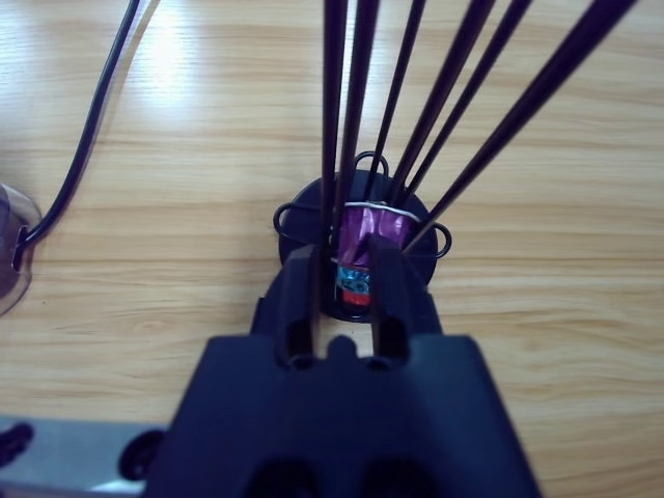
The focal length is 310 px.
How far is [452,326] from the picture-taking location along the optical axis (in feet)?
0.696

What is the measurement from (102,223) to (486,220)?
0.276m

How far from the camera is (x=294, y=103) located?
9.74 inches

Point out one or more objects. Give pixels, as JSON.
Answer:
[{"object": "purple capsule", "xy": [365, 240]}]

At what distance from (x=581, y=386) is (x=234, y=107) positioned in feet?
1.066

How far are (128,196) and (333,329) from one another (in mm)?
172

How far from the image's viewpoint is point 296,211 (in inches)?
8.30

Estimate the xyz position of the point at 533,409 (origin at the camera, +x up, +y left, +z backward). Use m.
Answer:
(-0.096, -0.127, -0.202)

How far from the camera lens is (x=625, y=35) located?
0.967ft

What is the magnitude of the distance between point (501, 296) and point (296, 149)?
186 mm

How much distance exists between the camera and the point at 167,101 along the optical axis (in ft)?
0.785

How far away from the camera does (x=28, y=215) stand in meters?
0.205

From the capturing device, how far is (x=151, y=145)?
0.229 meters

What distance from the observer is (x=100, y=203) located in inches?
8.43

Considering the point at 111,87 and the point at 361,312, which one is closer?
the point at 361,312

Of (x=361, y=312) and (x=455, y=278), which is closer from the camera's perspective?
(x=361, y=312)

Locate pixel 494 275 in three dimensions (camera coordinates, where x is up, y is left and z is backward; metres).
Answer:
(-0.009, -0.112, -0.223)

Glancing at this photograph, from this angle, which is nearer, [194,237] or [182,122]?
[194,237]
